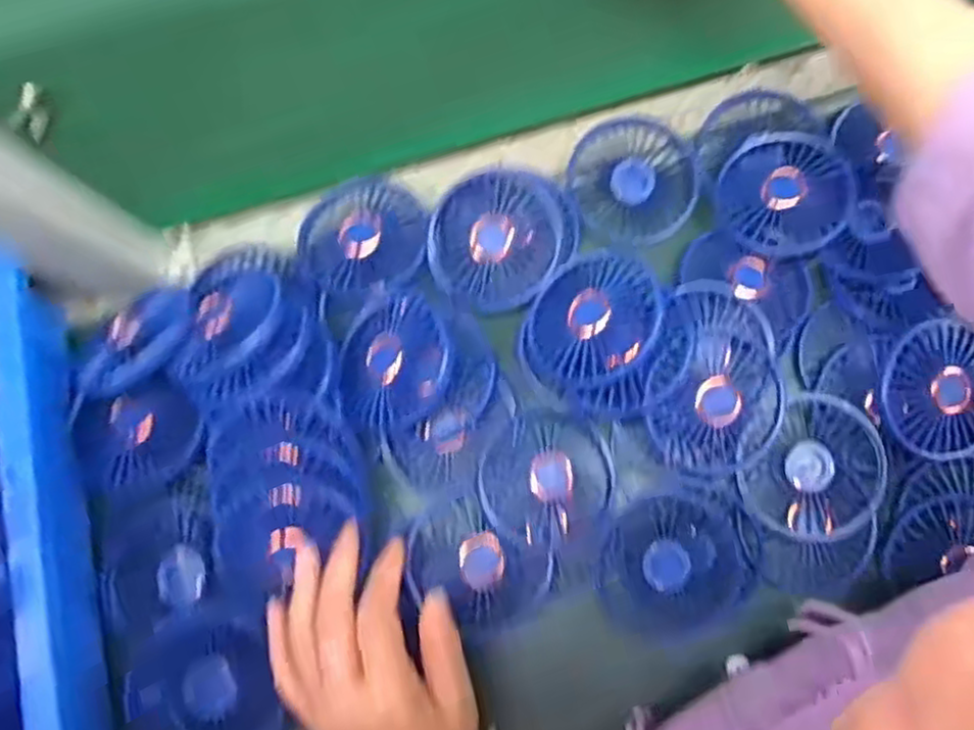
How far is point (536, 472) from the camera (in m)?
0.45
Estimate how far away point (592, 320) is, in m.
0.45
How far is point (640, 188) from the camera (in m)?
0.51
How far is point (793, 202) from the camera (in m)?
0.48
